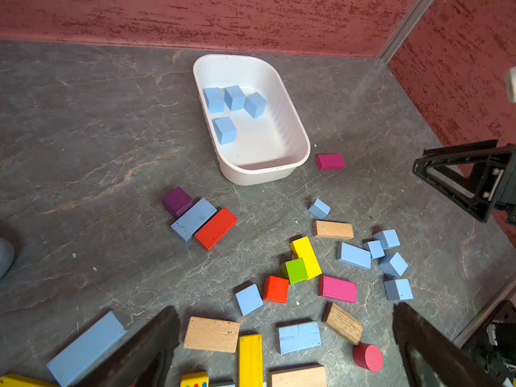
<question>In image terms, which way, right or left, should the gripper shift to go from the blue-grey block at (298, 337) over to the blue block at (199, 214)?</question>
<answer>left</answer>
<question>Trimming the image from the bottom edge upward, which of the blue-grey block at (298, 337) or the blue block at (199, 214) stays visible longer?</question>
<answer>the blue block</answer>
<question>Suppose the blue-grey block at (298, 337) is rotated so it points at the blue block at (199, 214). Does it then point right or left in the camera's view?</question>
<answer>left</answer>
